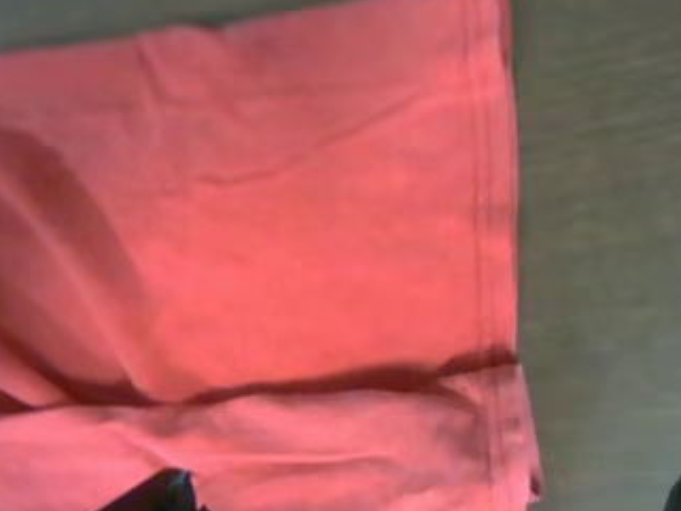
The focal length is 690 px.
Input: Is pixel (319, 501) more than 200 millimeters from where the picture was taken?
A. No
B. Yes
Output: B. Yes
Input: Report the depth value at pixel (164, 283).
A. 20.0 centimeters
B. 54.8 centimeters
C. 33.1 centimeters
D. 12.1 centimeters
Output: C. 33.1 centimeters
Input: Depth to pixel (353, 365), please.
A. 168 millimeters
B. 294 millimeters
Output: B. 294 millimeters
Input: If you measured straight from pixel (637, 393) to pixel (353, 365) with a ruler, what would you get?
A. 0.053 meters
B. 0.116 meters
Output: B. 0.116 meters
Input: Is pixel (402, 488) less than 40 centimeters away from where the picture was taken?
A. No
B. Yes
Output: B. Yes
